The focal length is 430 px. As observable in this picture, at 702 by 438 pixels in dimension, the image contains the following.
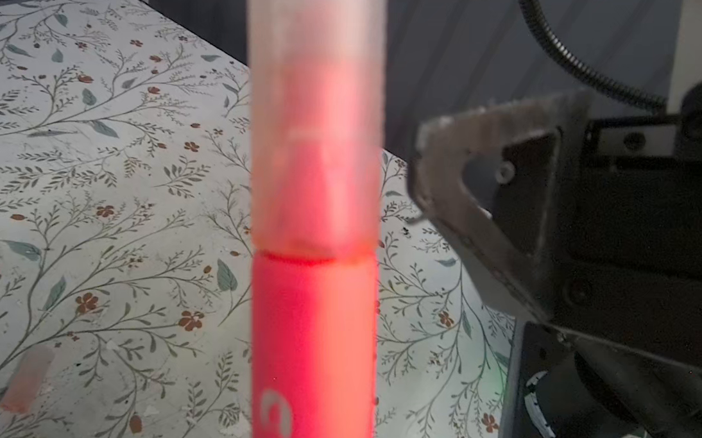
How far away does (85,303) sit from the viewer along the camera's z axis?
29.5 centimetres

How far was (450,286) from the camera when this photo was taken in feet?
1.515

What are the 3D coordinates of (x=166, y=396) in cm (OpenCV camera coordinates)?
(-12.4, 11.1, 27.6)

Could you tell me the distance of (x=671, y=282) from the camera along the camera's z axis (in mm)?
120

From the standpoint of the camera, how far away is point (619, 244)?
0.134 m

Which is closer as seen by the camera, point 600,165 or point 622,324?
point 622,324

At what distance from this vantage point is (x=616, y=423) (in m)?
0.332

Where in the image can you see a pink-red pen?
(312, 372)

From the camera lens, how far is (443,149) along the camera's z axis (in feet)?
0.315

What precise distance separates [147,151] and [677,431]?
1.556 feet

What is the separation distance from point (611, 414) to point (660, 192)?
0.265m

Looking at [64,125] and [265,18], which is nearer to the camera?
[265,18]

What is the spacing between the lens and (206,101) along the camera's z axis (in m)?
0.525

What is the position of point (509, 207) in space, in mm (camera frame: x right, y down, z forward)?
(47, -3, 139)

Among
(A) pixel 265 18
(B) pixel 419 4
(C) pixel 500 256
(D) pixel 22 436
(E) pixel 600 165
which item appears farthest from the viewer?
(B) pixel 419 4

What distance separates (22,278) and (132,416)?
12.8 cm

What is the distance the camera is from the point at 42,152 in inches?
14.60

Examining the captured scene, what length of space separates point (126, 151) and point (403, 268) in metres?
0.304
